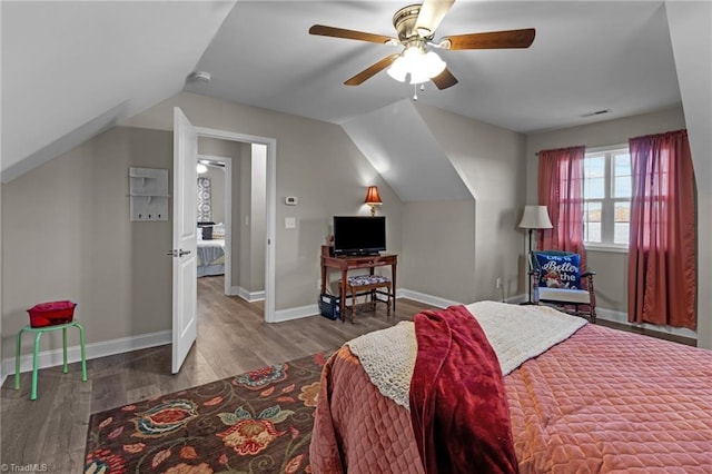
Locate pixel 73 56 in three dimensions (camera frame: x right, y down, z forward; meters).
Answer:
(-1.19, -0.76, 1.44)

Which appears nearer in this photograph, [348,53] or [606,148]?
[348,53]

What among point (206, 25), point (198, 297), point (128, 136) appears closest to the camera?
point (206, 25)

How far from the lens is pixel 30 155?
2189mm

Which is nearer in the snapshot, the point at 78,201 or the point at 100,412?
the point at 100,412

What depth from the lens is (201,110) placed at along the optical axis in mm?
3367

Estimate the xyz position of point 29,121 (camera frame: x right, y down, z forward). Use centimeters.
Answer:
(-162, -57, 169)

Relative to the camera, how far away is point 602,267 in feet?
13.9

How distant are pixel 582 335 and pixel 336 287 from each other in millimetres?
3116

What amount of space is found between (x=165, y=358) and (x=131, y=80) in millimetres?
2180

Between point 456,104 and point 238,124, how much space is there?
7.69ft

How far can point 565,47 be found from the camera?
2.39m

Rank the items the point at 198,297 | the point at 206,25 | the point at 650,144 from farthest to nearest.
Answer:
the point at 198,297
the point at 650,144
the point at 206,25

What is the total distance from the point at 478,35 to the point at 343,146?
2873mm

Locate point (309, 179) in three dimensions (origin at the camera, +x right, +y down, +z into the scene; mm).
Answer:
(-570, -708, 4215)

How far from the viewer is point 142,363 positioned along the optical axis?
282 centimetres

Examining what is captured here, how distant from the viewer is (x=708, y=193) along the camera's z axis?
2742 mm

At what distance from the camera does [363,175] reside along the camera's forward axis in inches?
186

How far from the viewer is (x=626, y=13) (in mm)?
2002

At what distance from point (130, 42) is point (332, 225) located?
300 centimetres

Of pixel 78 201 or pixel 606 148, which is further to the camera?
pixel 606 148

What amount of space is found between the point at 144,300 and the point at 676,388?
143 inches

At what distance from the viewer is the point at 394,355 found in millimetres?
1379
